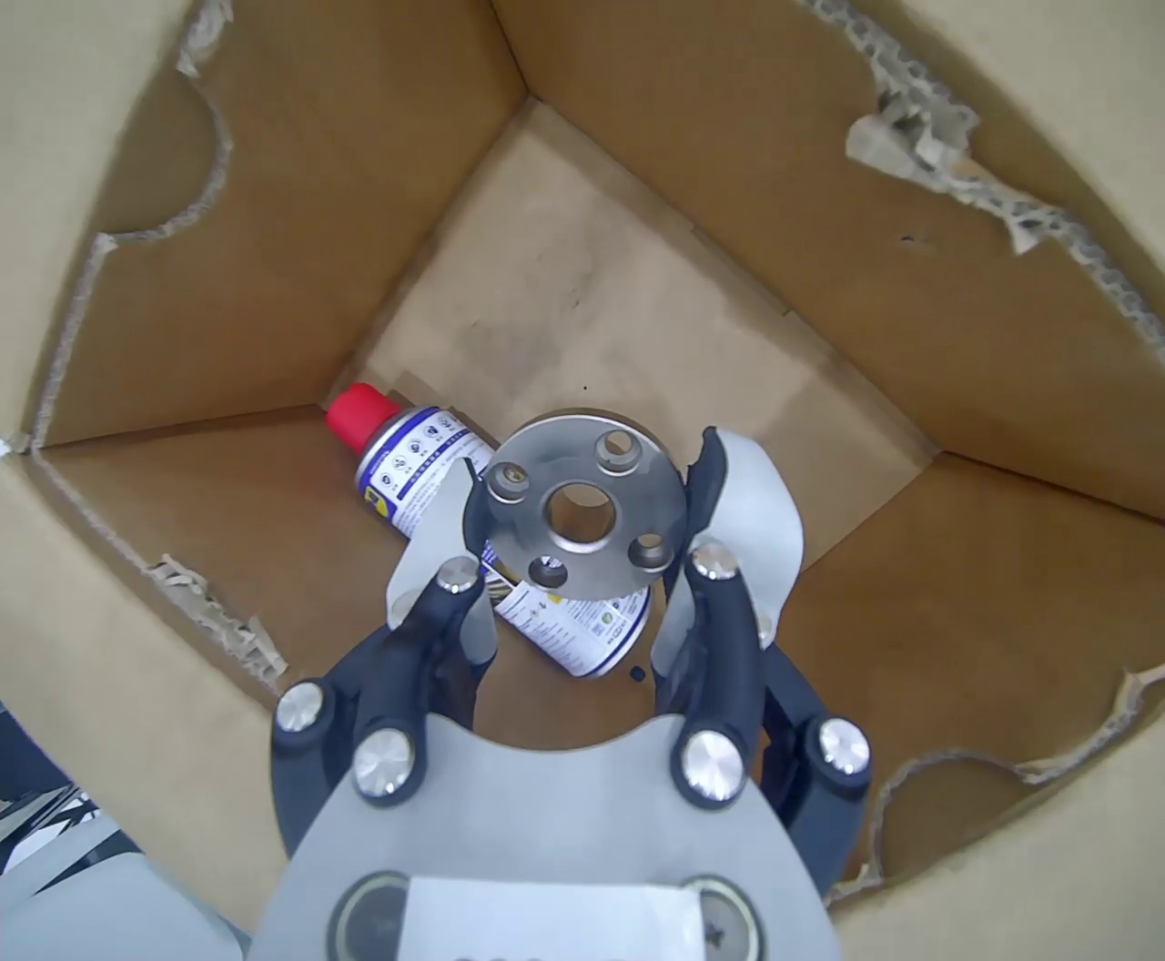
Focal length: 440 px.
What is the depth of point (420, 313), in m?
0.250
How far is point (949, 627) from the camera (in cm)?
15.5
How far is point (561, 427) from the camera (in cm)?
11.0
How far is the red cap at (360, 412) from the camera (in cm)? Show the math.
Physical size ≈ 3.1 cm
Edge pixels: (338, 436), (380, 392)
Size in the image = √((380 − 338)² + (436 − 392)²) = 61 px
Depth = focal length × physical size / size in the image = 440 × 3.1 / 61 = 22.4 cm
